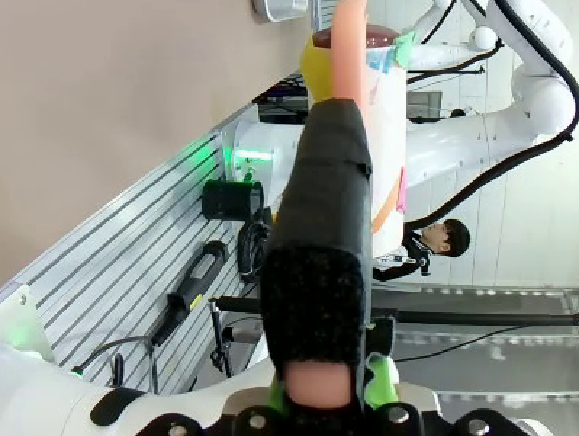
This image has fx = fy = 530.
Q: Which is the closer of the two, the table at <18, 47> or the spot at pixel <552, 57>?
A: the table at <18, 47>
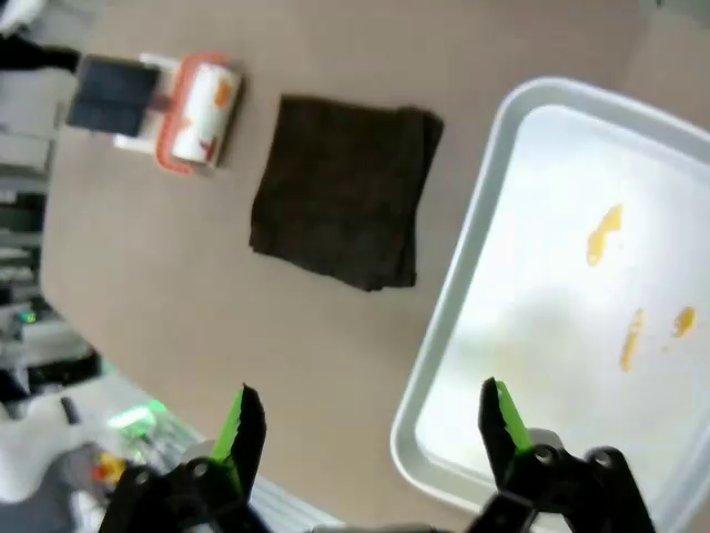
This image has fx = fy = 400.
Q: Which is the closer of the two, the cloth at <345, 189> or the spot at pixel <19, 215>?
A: the cloth at <345, 189>
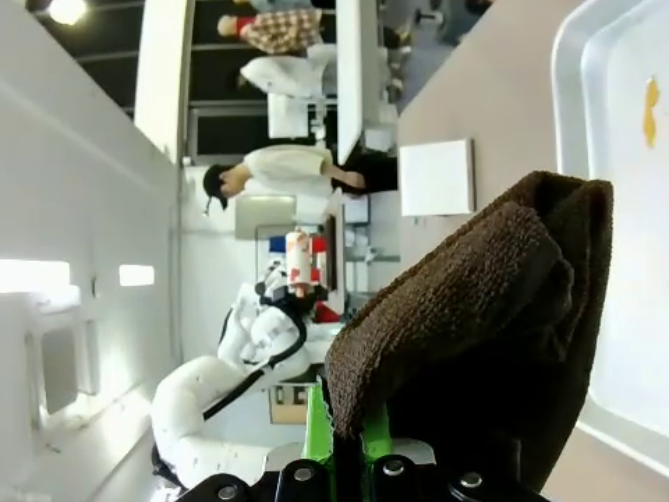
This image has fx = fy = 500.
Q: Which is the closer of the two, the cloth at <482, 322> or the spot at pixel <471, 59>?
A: the cloth at <482, 322>
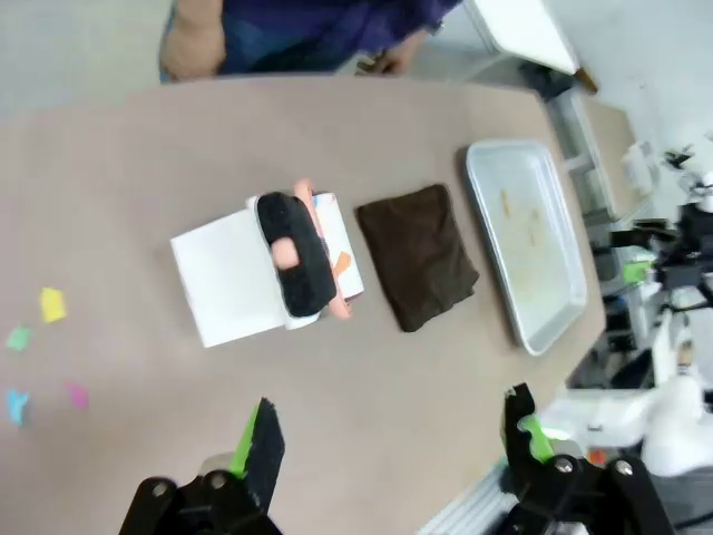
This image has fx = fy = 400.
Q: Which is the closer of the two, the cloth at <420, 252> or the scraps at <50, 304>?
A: the scraps
